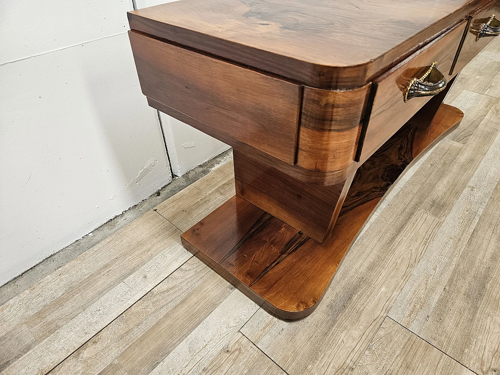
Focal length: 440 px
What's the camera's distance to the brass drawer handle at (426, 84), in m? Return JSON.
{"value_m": 0.885}
